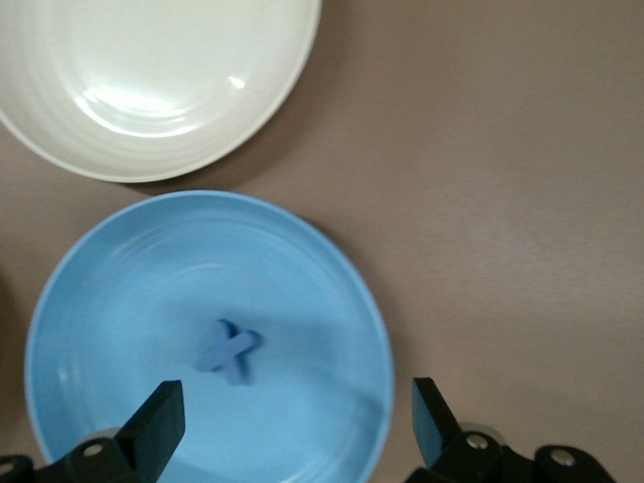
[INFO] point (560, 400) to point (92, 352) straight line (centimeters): 26
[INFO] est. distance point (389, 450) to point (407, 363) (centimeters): 5
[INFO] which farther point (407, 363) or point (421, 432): point (407, 363)
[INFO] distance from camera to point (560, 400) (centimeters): 21
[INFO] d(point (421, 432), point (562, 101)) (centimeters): 18
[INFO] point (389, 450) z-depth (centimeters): 22
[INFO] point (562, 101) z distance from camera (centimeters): 21
